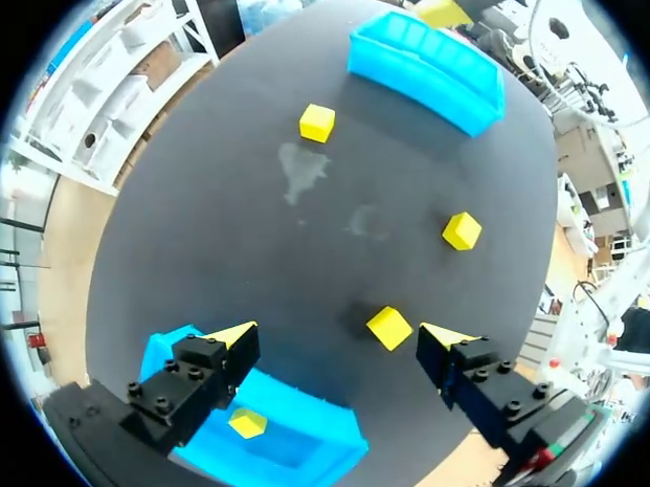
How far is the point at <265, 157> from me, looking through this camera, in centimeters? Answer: 23.5 centimeters
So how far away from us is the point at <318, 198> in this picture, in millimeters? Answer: 232 millimeters
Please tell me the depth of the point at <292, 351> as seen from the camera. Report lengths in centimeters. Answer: 21.1 centimeters
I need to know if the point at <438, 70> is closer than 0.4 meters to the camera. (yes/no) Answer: yes
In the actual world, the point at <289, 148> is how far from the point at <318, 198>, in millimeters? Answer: 72 millimeters
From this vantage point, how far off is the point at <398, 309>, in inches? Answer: 8.7 inches
